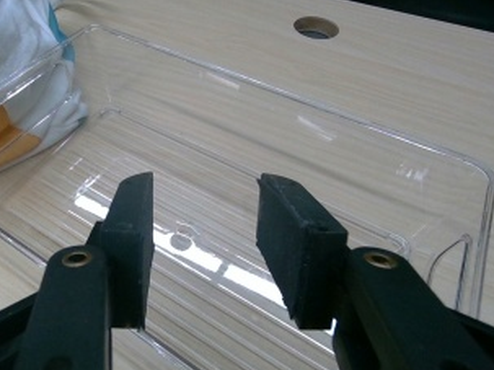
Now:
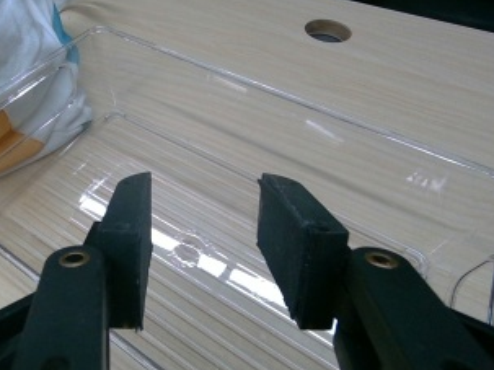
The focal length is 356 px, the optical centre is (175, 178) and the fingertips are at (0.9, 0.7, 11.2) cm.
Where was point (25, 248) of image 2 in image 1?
[25, 239]
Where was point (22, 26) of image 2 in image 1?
[20, 25]
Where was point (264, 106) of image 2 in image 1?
[256, 101]
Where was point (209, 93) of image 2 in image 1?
[202, 89]
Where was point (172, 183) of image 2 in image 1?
[165, 175]
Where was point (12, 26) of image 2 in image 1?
[11, 25]
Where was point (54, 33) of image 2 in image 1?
[51, 31]
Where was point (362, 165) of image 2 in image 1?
[350, 157]
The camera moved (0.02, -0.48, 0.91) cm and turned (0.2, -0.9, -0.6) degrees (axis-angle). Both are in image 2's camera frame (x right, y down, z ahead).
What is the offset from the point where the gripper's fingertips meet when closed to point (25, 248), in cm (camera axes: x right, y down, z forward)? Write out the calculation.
Match in image 1: (25, 239)
Lens distortion: small
With the camera's turn undone = (25, 239) rotated by (-0.2, 0.9, 0.6) degrees = (31, 238)
Shift in y = 238 - 248 = -10 px
Pixels from centre = 238 - 178 = 60 px
Depth = (focal length * move down - pixels from centre * move ahead) / shift = (356 * (-0.48) - 60 * 0.91) / (-10) = (-170.88 - 54.6) / (-10) = -225.48 / (-10) = 22.5 cm
Right of the camera = (x - centre x) * depth / focal length = (25 - 175) * 22.5 / 356 = -9.5 cm
Down from the camera = (y - centre y) * depth / focal length = (248 - 178) * 22.5 / 356 = 4.4 cm
From the fingertips = (right, down, depth) - fingertips = (-9.5, 4.4, 22.5) - (0.9, 0.7, 11.2) = (-10.4, 3.7, 11.3) cm
If I closed now, would that point be between the fingertips? no
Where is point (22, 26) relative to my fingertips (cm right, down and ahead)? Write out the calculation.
Match in image 1: (20, 25)
Lens distortion: small
With the camera's turn undone = (20, 25) rotated by (-0.2, 0.9, 0.6) degrees = (28, 26)
Shift in x = 28 - 22 = 6 px, too small to triangulate
Depth by eye ~ 21.9 cm
Right of the camera ~ -9.5 cm
Down from the camera ~ -9.5 cm
From the fingertips = (right, down, depth) - fingertips = (-9.5, -9.5, 21.9) - (0.9, 0.7, 11.2) = (-10.4, -10.2, 10.7) cm
If I closed now, would that point be between the fingertips? no
